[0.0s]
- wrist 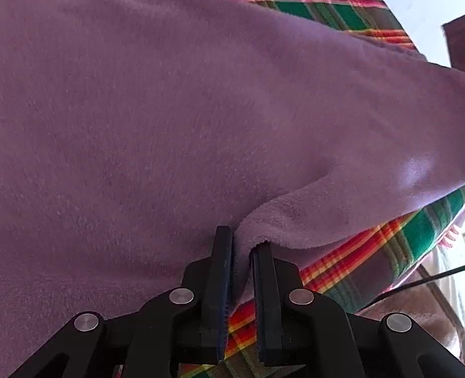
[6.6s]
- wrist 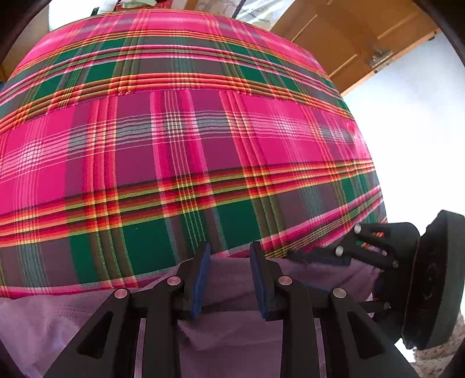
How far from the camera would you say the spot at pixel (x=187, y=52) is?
20.5 cm.

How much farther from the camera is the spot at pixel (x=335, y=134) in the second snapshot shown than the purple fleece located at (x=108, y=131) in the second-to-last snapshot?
17.8 cm.

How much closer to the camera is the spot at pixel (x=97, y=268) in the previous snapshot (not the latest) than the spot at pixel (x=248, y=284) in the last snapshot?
3.1 cm.

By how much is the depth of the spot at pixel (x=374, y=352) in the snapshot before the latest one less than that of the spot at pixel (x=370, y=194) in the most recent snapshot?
26.0 cm.

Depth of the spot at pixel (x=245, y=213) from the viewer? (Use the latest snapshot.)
18.3 cm.

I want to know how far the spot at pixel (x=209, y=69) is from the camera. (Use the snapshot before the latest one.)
15.4 cm.

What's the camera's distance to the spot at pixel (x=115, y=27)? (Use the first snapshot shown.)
14.1 cm.

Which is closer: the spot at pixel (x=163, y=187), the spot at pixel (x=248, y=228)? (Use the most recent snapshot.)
The spot at pixel (x=163, y=187).

